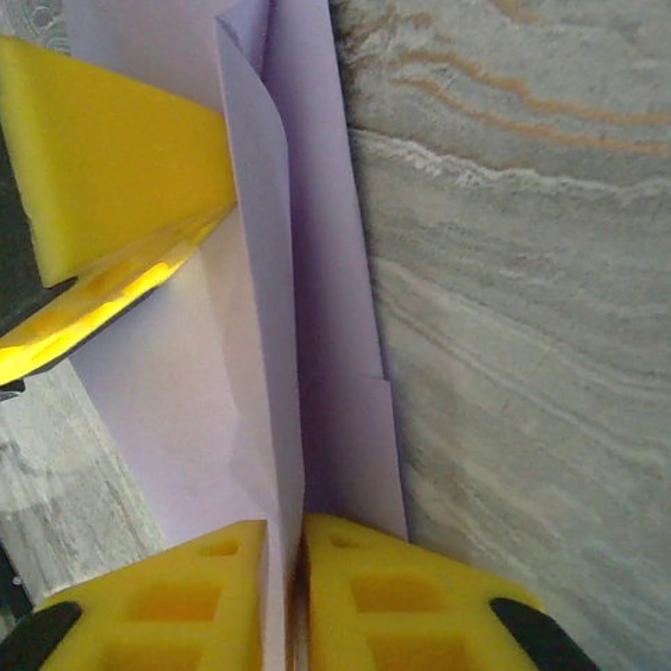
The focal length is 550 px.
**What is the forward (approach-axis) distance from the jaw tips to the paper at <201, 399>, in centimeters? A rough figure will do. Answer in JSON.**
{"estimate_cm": 3}

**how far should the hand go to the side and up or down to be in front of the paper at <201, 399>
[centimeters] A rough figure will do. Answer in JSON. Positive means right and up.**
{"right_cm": -2, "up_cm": 1}

